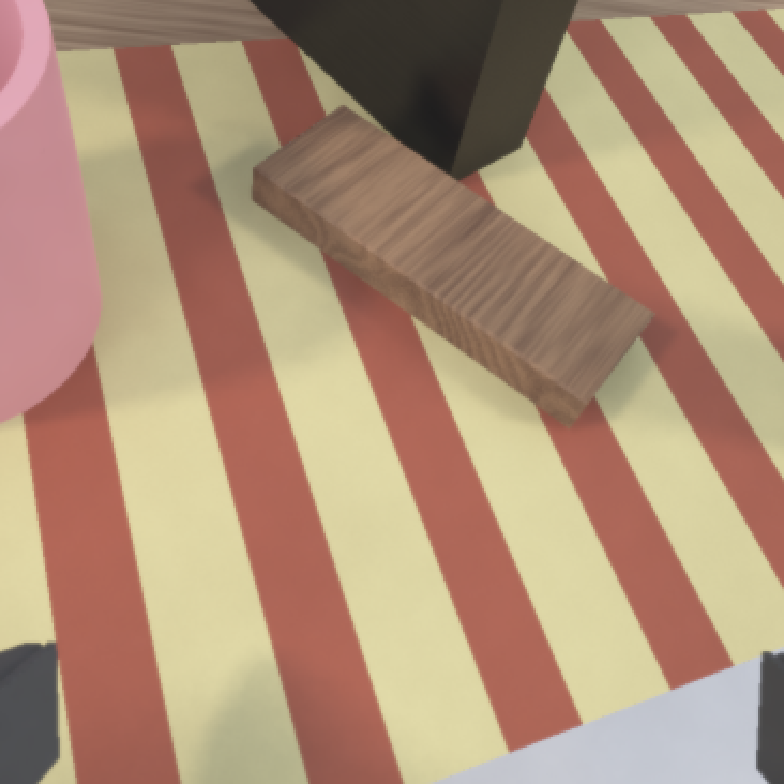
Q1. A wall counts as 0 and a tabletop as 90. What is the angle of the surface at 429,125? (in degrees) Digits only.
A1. 0

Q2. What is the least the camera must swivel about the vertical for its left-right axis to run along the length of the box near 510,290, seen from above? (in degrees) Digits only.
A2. 37

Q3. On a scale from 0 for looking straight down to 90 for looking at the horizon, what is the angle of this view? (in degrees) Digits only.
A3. 33

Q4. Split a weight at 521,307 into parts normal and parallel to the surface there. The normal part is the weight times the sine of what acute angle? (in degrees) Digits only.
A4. 90

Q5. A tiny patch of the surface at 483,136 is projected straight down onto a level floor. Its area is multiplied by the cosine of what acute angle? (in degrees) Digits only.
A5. 90

